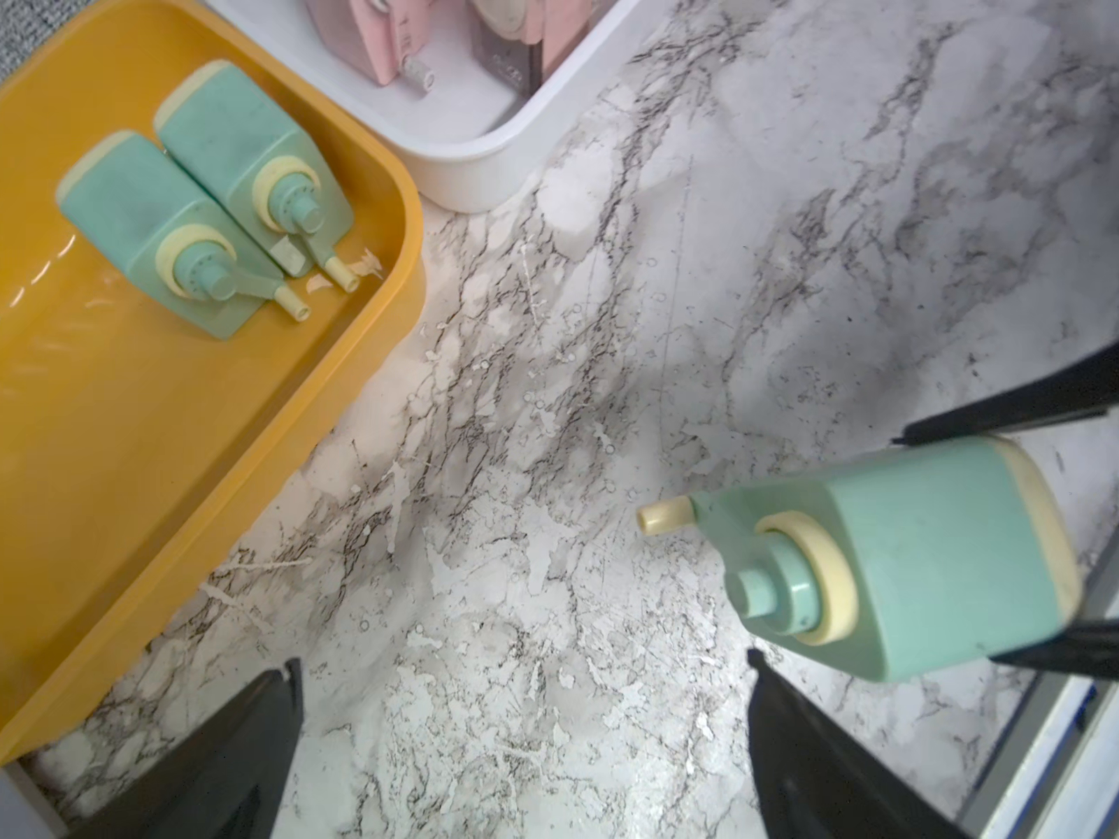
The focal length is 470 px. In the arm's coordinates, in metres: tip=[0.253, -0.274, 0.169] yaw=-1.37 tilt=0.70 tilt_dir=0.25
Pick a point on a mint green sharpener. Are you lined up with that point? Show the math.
Mint green sharpener: pixel (129, 199)
Where the gripper would land, going straight down: (524, 599)
Gap right in the image ~ -0.175 m
Gap up in the image ~ 0.169 m
Image right, in the arm's axes = (cos(yaw), sin(yaw)) = (cos(-1.37), sin(-1.37)) = (0.199, -0.980)
Image up, in the arm's axes = (-sin(yaw), cos(yaw)) = (0.980, 0.199)
Move = gap right * image right + gap up * image up = -0.175 * (0.199, -0.980) + 0.169 * (0.980, 0.199) = (0.131, 0.205) m
Target = tip + move = (0.253, -0.274) + (0.131, 0.205) = (0.384, -0.069) m
Distance to move = sqrt(0.131**2 + 0.205**2) = 0.243 m
Lined up (within 0.02 m)? 0.243 >= 0.02, so no
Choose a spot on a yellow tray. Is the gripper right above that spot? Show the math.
Yellow tray: pixel (59, 447)
Where the gripper would land, going straight down: (524, 599)
Gap right in the image ~ -0.272 m
Gap up in the image ~ 0.080 m
Image right, in the arm's axes = (cos(yaw), sin(yaw)) = (cos(-1.37), sin(-1.37)) = (0.199, -0.980)
Image up, in the arm's axes = (-sin(yaw), cos(yaw)) = (0.980, 0.199)
Move = gap right * image right + gap up * image up = -0.272 * (0.199, -0.980) + 0.080 * (0.980, 0.199) = (0.024, 0.282) m
Target = tip + move = (0.253, -0.274) + (0.024, 0.282) = (0.277, 0.008) m
Distance to move = sqrt(0.024**2 + 0.282**2) = 0.283 m
Lined up (within 0.02 m)? 0.283 >= 0.02, so no
